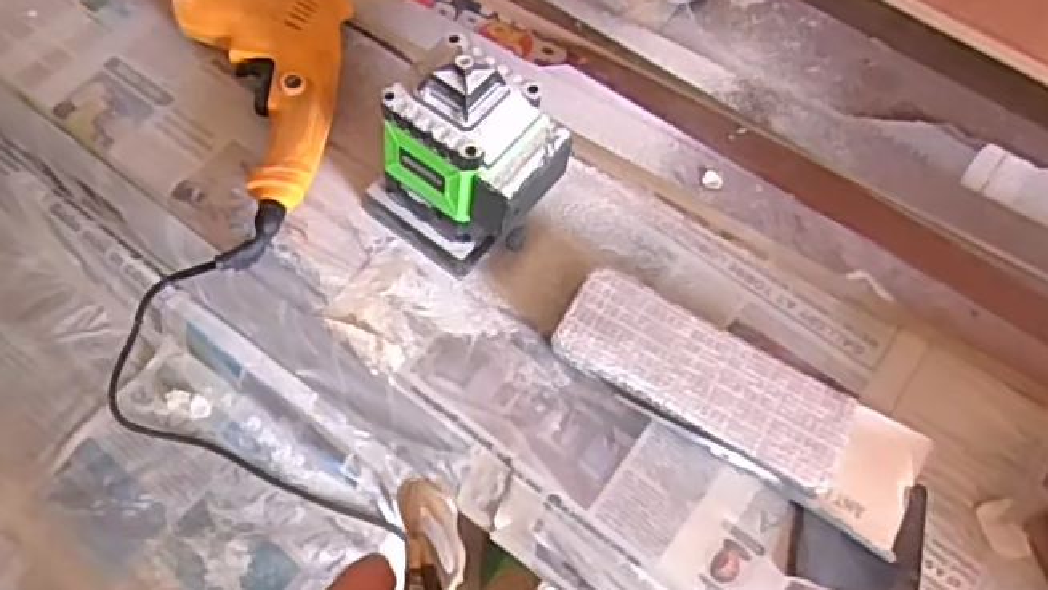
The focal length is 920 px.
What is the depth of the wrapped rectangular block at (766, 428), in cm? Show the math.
Edge pixels: (564, 310), (908, 495)
True size: about 25.5 cm
Size in the image = sqrt((908 - 564)^2 + (495 - 310)^2) = 391 px
Depth = focal length * true size / size in the image = 920 * 25.5 / 391 = 60.0 cm
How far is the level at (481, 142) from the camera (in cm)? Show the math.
Edge pixels: (512, 71), (405, 240)
True size: about 13.4 cm
Size in the image = sqrt((512 - 405)^2 + (240 - 71)^2) = 200 px
Depth = focal length * true size / size in the image = 920 * 13.4 / 200 = 61.6 cm
